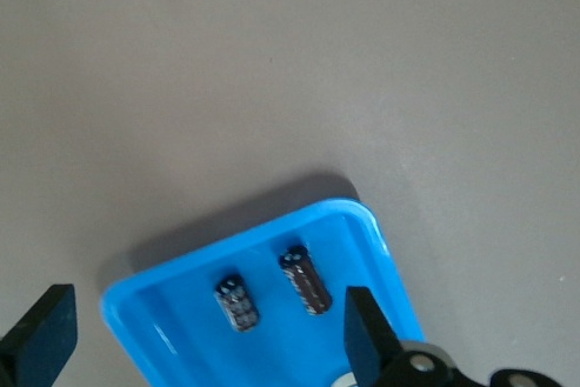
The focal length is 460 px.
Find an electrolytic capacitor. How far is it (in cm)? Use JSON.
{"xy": [297, 265], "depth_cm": 40.3}
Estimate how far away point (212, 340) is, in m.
0.468
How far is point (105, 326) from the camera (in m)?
0.464
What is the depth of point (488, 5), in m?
0.354
